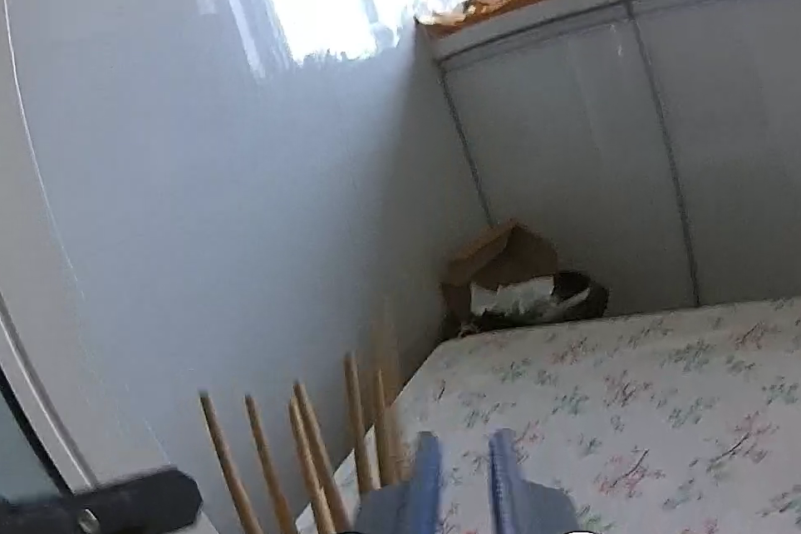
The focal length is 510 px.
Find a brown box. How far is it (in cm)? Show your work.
Position in the image: (506, 254)
Edge pixels: (443, 293), (545, 239)
Apparent span = √((545 - 443)² + (293 - 239)²) = 115 px
Real span ≈ 20.1 cm
Depth = focal length · real span / apparent span = 510 · 20.1 / 115 = 89.1 cm
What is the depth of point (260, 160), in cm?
56.8
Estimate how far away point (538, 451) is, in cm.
43.3
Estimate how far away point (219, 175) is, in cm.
51.5
